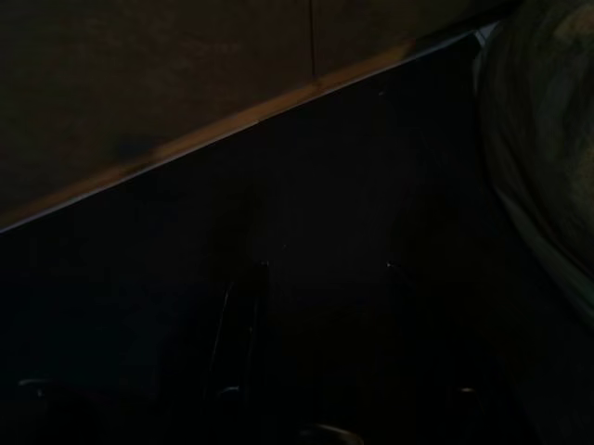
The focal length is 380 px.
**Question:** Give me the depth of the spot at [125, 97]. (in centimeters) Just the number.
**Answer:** 54.5

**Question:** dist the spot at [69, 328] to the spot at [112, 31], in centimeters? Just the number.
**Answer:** 56.1

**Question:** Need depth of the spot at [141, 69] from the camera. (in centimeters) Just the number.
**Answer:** 50.8

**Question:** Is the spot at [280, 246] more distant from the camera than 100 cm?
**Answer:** No.

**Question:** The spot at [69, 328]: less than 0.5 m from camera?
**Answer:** No.

